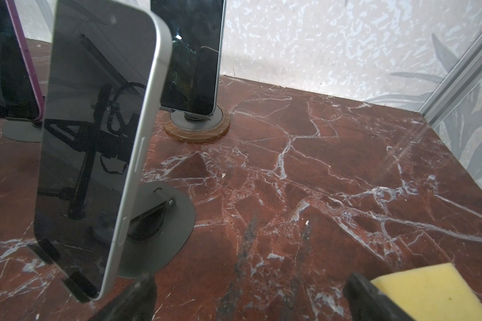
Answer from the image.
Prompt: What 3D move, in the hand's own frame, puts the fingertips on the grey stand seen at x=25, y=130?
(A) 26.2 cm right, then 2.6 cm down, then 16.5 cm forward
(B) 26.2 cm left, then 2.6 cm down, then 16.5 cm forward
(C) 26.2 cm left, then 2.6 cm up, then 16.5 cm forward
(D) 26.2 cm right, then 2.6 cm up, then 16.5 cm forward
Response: (C) 26.2 cm left, then 2.6 cm up, then 16.5 cm forward

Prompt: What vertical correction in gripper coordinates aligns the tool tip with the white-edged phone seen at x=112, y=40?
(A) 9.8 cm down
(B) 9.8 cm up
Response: (B) 9.8 cm up

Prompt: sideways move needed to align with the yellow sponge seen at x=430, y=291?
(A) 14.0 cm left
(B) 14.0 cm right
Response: (B) 14.0 cm right

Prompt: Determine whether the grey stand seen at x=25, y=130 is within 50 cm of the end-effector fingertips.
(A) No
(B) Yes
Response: (B) Yes

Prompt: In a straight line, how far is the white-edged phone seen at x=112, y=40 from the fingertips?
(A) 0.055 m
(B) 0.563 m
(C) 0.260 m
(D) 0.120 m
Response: (D) 0.120 m

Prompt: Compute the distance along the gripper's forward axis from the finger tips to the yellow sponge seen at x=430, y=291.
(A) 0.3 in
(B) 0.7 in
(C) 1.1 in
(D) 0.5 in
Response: (C) 1.1 in

